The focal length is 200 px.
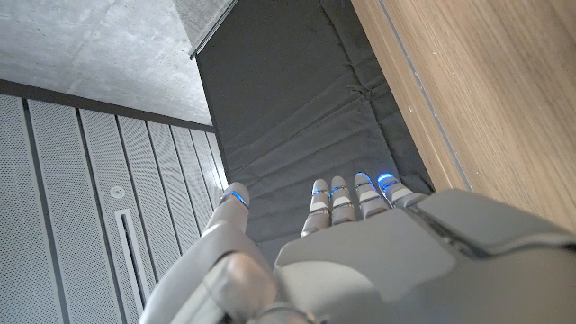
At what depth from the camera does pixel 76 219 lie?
41.12 inches

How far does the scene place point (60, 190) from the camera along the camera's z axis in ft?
3.40

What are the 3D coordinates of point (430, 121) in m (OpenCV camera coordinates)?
(0.272, -0.090, 0.383)

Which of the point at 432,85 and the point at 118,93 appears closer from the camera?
the point at 432,85

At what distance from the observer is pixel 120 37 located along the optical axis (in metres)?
1.03

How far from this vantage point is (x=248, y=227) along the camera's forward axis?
997mm

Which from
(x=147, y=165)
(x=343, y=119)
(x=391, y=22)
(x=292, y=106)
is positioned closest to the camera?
(x=391, y=22)

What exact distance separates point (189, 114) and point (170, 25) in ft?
2.86

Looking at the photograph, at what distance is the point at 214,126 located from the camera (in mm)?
1142

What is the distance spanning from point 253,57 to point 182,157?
113.9cm

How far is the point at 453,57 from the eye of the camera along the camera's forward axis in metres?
0.23

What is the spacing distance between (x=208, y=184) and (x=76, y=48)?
3.795 feet

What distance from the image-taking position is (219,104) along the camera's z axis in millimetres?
1128

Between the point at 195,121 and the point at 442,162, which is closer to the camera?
the point at 442,162

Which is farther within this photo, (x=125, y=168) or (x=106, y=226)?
(x=125, y=168)

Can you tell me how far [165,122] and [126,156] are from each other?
46.6 centimetres

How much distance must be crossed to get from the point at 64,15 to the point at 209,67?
596 millimetres

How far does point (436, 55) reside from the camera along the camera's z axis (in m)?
0.26

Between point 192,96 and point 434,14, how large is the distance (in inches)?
69.66

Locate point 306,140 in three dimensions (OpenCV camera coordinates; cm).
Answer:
(7.5, -12.3, 85.5)

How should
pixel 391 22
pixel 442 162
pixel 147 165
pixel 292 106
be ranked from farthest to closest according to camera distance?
pixel 147 165
pixel 292 106
pixel 442 162
pixel 391 22

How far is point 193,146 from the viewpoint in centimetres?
189.9

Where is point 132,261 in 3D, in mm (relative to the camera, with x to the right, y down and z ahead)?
(-925, 487, 1181)
